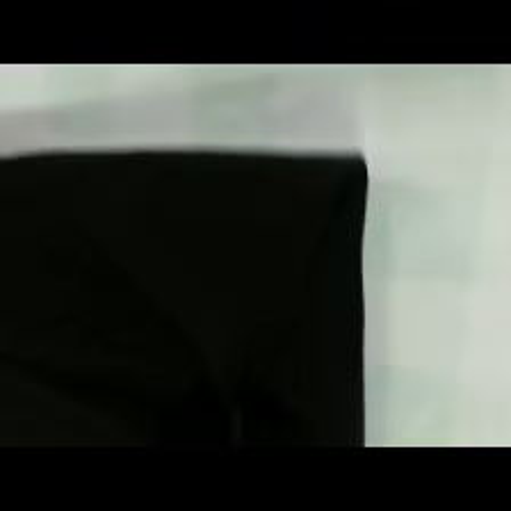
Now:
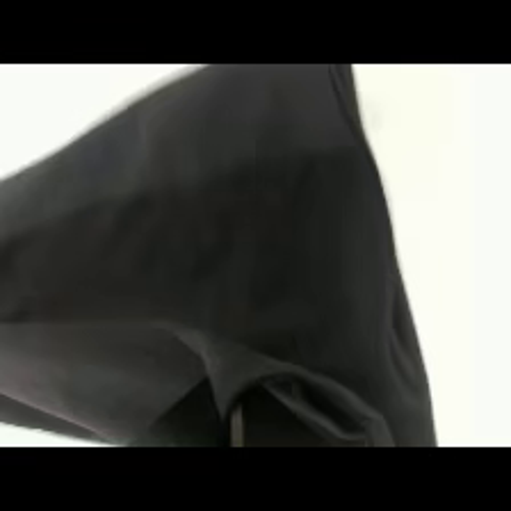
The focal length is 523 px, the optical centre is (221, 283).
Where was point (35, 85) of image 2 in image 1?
out of view
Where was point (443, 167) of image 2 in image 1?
[408, 310]
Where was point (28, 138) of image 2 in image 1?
out of view
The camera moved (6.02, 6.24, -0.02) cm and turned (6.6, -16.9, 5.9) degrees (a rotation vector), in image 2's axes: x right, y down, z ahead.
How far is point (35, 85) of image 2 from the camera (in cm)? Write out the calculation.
Match in image 1: out of view, so can't triangulate
Depth ≈ 29.6 cm
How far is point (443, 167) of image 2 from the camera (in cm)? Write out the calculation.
Match in image 1: (408, 310)
Lens distortion: small
Corrected for the turn = (408, 310) rotated by (-6.6, 16.9, -5.9) degrees = (618, 349)
Parallax in y = 349 − 167 = 182 px
Pixels from centre = 349 − 283 = 66 px
Depth = (focal length × move down − pixels from centre × move ahead) ÷ parallax = (523 × 6.24 − 66 × (-0.02)) ÷ 182 = (3263.52 − (-1.32)) ÷ 182 = 3264.84 ÷ 182 = 17.9 cm
